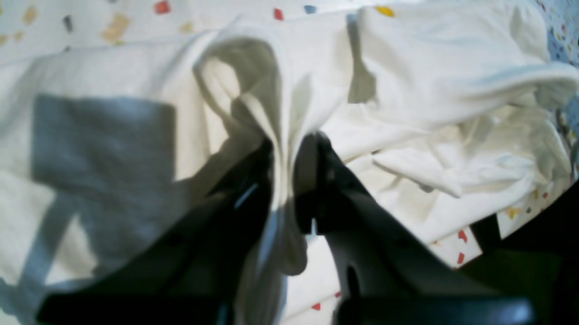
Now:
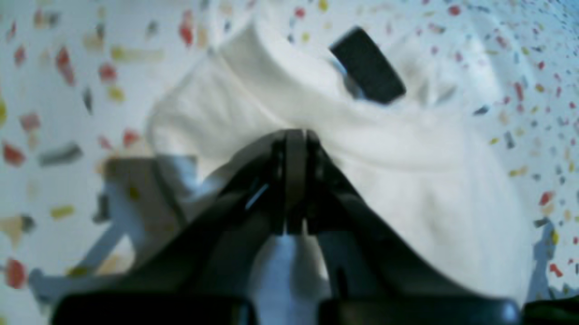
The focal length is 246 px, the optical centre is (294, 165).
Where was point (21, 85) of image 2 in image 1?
out of view
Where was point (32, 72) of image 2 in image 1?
out of view
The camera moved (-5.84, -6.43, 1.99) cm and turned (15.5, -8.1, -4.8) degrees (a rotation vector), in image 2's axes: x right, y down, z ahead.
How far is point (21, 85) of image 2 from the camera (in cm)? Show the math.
Match in image 1: out of view, so can't triangulate
Depth ~ 12.5 cm
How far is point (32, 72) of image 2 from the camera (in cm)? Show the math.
Match in image 1: out of view, so can't triangulate
Depth ~ 12.8 cm
